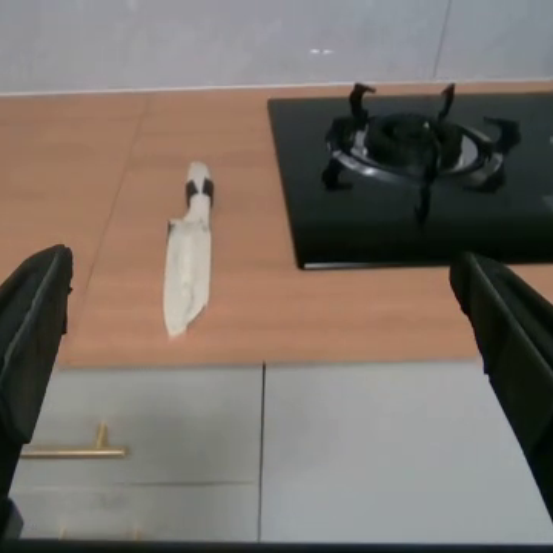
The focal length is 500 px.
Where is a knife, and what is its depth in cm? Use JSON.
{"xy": [188, 261], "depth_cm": 47.3}
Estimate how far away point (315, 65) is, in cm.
86.4
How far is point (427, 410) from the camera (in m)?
0.489
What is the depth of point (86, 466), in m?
0.539
